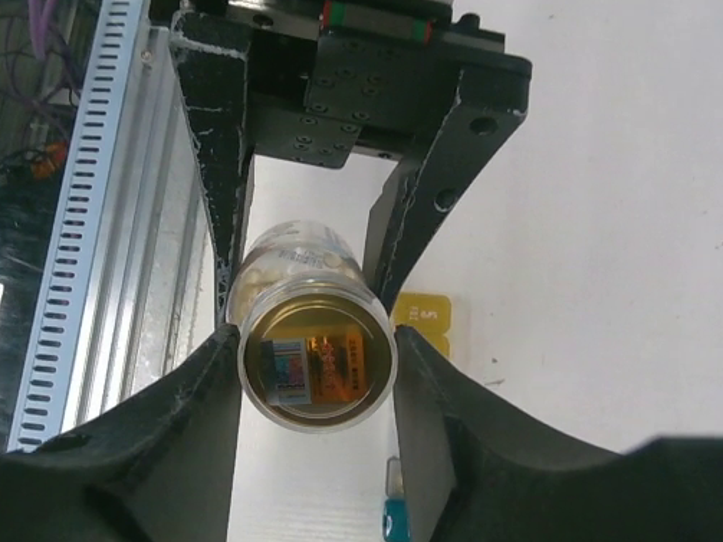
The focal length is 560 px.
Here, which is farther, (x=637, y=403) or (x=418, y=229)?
(x=637, y=403)

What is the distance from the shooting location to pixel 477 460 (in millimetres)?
71

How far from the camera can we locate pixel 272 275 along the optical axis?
16.4 centimetres

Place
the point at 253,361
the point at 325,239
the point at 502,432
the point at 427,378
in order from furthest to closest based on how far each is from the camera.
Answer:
the point at 325,239
the point at 253,361
the point at 427,378
the point at 502,432

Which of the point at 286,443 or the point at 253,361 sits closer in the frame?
the point at 253,361

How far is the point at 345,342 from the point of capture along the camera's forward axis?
5.38 inches

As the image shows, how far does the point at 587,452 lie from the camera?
0.241 feet

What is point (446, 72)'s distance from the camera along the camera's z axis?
0.16 metres

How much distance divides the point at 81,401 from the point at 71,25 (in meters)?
0.33

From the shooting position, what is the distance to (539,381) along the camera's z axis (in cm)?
42.8

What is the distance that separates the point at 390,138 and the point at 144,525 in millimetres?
176

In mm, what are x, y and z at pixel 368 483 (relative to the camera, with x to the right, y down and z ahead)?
(5, 155, 406)

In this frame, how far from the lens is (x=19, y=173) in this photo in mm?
450

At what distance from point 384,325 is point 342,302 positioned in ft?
0.04

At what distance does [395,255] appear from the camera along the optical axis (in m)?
0.20

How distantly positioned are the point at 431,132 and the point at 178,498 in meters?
0.13

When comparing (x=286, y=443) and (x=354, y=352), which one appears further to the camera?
(x=286, y=443)

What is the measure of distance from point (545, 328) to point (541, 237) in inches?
2.83

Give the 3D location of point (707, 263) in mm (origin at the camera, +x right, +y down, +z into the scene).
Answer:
(271, -6, 454)

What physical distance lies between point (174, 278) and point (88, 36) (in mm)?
241

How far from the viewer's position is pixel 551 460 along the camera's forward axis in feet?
0.21

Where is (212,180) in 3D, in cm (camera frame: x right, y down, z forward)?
(-4.9, -3.0, 18.0)

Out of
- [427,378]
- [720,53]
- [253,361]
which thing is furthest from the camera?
[720,53]
